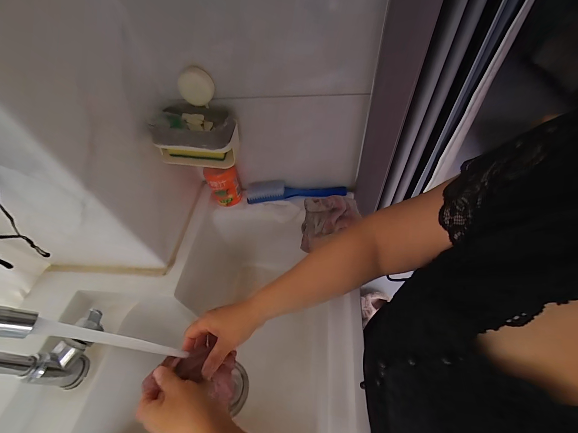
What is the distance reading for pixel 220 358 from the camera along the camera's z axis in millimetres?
372

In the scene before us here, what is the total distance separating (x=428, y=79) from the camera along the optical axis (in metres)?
0.605

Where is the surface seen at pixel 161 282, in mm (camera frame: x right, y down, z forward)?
(-241, 126, 473)

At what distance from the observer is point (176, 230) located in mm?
539

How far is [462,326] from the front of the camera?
0.183 meters

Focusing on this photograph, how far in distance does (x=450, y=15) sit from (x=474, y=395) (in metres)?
0.629

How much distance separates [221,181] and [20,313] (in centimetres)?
36.8

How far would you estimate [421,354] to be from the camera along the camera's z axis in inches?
8.34

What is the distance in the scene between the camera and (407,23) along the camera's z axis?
0.329 m

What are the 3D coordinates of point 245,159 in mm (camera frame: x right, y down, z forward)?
(-95, -125, 553)

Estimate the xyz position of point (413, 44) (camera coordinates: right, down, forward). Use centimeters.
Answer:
(19.2, -26.5, 38.7)

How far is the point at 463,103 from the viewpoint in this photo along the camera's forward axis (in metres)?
0.659

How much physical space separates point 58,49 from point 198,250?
0.469m

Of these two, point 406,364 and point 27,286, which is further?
point 27,286

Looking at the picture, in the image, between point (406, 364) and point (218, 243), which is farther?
point (218, 243)

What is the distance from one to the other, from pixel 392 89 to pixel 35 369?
0.753 meters

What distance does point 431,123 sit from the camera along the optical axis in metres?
0.709

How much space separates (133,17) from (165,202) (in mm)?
303

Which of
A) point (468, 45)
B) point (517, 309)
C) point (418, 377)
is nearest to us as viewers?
point (517, 309)

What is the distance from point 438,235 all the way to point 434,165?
27.82 inches

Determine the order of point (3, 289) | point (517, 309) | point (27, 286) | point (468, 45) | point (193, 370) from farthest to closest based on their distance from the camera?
point (468, 45)
point (27, 286)
point (3, 289)
point (193, 370)
point (517, 309)

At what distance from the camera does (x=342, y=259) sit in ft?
1.155

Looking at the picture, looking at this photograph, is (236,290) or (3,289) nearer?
(3,289)
